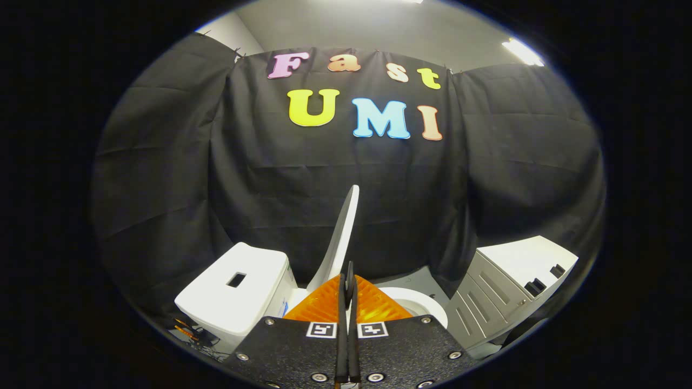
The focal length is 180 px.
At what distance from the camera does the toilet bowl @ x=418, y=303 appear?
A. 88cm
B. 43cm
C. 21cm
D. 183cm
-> B.
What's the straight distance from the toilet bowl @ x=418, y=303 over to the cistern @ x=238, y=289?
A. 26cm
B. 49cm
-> B.
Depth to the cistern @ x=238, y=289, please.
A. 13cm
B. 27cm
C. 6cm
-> B.
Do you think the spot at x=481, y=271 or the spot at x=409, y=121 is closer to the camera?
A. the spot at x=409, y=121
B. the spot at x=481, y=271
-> B.
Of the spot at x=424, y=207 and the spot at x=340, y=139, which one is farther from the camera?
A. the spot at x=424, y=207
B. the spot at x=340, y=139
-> A.
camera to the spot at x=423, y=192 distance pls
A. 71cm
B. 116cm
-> B.
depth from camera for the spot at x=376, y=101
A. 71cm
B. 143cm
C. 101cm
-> C.
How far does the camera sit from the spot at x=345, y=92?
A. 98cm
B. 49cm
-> A.
